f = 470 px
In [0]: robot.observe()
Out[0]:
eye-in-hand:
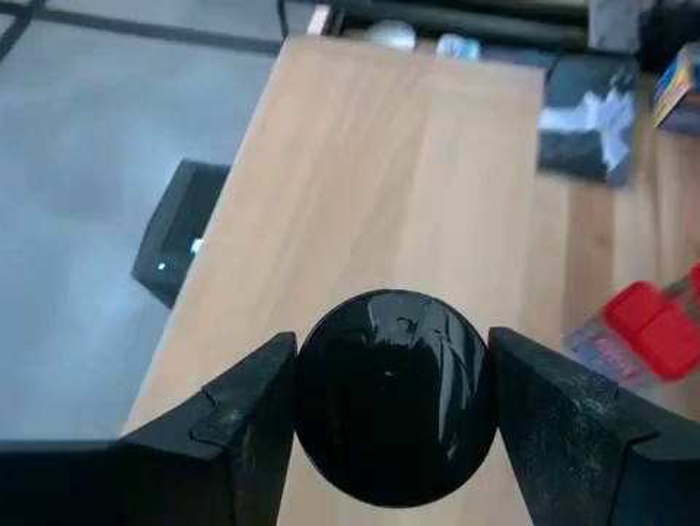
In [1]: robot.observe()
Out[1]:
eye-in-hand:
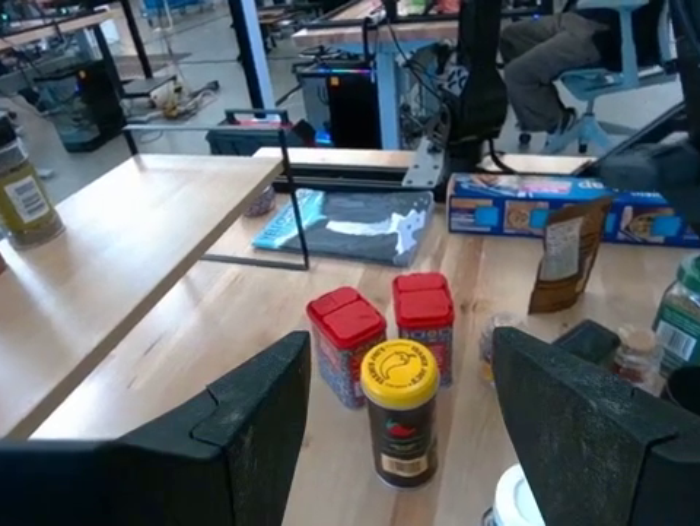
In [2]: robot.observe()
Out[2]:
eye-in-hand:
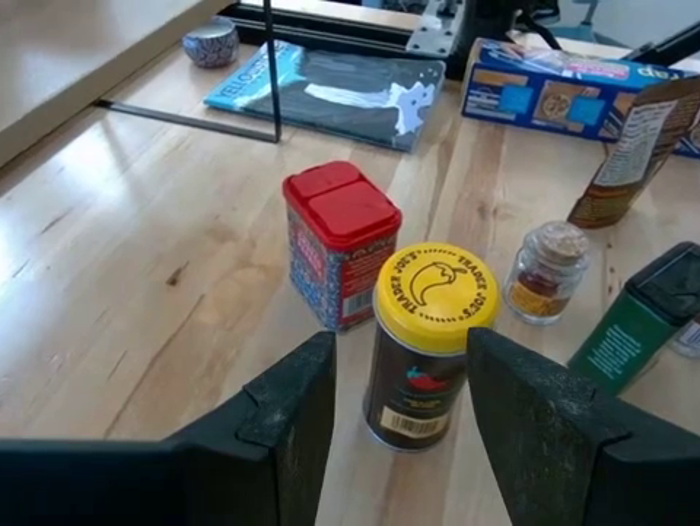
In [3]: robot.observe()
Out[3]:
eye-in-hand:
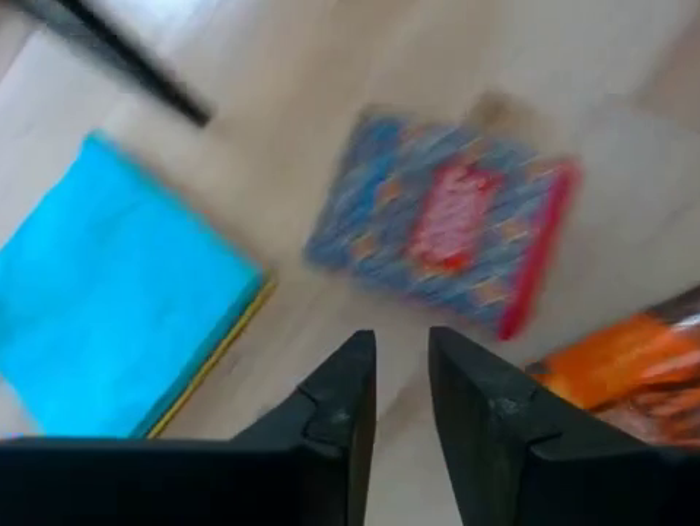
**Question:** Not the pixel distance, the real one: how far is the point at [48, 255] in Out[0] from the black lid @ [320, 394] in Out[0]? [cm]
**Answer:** My estimate is 157.6 cm.

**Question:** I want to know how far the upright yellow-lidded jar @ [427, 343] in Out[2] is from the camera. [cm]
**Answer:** It's about 17.4 cm away.

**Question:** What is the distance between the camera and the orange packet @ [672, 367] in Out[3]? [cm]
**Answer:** Close to 16.4 cm.

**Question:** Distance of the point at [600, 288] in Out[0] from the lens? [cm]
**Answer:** Maybe 42.8 cm.

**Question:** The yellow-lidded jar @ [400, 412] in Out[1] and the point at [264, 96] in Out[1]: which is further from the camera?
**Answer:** That's the point at [264, 96] in Out[1].

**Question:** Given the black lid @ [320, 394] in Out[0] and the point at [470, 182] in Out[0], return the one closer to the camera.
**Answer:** It looks like the black lid @ [320, 394] in Out[0] is nearer.

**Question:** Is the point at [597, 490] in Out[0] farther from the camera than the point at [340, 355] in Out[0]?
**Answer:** No.

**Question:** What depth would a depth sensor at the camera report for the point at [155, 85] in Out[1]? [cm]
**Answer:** Roughly 422.3 cm.

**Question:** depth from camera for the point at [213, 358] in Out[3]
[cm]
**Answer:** Estimated at 22.0 cm.

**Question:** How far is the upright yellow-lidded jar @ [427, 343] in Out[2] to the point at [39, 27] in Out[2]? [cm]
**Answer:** Looks like 25.7 cm.

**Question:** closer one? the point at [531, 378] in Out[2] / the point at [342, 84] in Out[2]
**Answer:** The point at [531, 378] in Out[2], I think.

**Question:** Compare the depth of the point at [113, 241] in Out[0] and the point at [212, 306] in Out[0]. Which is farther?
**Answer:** My answer is the point at [113, 241] in Out[0].

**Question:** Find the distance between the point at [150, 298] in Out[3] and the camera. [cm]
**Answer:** Roughly 21.9 cm.

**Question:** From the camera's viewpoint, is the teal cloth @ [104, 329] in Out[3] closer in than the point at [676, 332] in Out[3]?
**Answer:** No.

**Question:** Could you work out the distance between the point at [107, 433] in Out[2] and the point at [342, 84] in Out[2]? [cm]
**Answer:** I'd say 40.4 cm.

